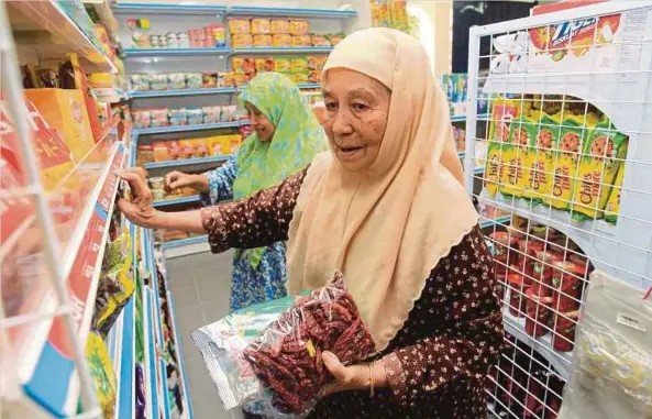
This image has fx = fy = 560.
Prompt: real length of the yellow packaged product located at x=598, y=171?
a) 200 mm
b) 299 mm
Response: a) 200 mm

